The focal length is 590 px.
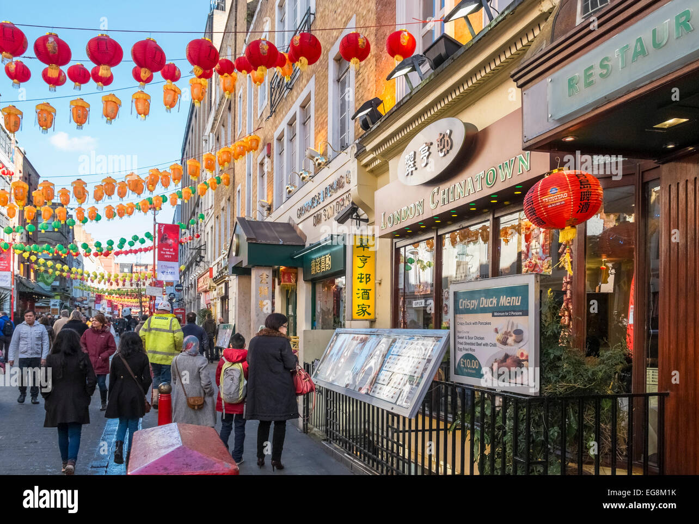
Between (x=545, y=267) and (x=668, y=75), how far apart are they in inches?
125

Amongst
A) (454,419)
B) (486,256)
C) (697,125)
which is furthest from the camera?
(486,256)

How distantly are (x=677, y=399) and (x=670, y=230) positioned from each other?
1.35 m

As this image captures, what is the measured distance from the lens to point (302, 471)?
22.4ft

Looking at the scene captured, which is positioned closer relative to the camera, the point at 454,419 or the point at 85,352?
the point at 454,419

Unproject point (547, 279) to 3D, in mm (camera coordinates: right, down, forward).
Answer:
(2066, 187, 6172)

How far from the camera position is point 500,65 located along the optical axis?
22.1 ft

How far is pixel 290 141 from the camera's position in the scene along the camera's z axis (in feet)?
56.2

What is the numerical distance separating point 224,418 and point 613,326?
176 inches

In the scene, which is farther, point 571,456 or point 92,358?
point 92,358

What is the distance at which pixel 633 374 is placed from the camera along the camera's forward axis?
5285mm

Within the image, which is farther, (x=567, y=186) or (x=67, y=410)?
(x=67, y=410)

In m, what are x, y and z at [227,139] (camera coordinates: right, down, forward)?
(-5.81, -5.88, 28.31)

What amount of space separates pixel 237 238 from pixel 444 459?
12188 mm

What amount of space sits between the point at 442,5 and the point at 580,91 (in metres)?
5.74

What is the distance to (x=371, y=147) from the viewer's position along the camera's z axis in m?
10.2

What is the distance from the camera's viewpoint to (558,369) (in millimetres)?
4414

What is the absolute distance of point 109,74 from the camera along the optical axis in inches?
373

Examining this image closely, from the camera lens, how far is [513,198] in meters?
6.96

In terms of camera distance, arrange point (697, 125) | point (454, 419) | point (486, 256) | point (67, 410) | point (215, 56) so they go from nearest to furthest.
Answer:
point (697, 125) → point (454, 419) → point (67, 410) → point (486, 256) → point (215, 56)

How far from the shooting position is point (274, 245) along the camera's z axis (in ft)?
49.9

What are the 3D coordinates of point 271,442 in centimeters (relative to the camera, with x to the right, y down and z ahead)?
(-113, 262, 858)

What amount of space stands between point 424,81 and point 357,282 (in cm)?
410
